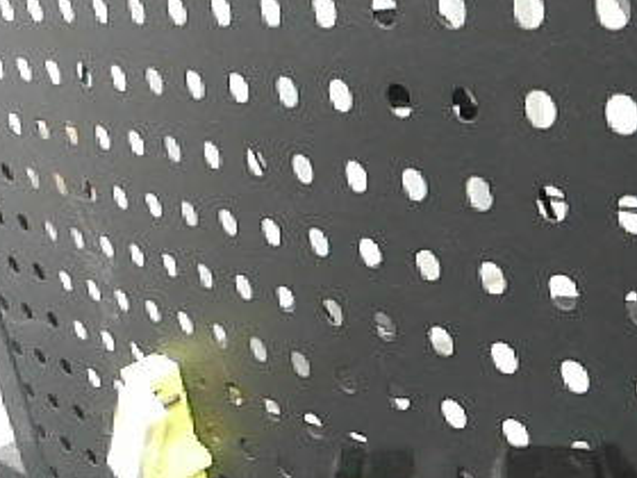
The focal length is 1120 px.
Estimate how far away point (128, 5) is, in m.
0.255
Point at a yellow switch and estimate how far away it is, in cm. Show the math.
Location: (155, 454)
Opposite edges: (109, 446), (192, 416)
Size in pixels = sqrt((192 - 109)^2 + (446 - 416)^2) = 88 px
Physical size: about 2.4 cm
Distance from the camera = focal length * physical size / size in pixels = 1120 * 2.4 / 88 = 30.5 cm
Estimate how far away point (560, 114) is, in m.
0.182
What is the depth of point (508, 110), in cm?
18.9
